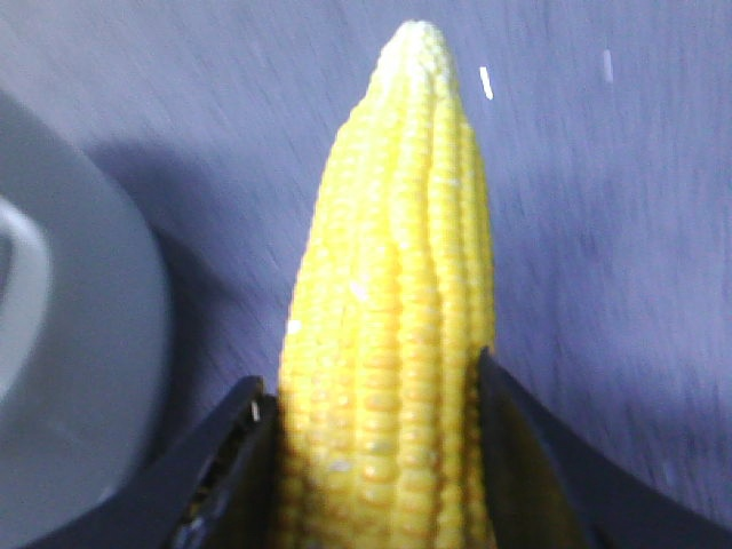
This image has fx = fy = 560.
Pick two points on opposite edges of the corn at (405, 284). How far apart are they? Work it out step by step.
Actual size ≈ 4.0 cm
Opposite edges: (296, 284), (493, 284)
Size in pixels = 493 - 296 = 197 px
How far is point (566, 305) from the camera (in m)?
0.243
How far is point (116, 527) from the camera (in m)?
0.064
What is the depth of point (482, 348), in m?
0.107
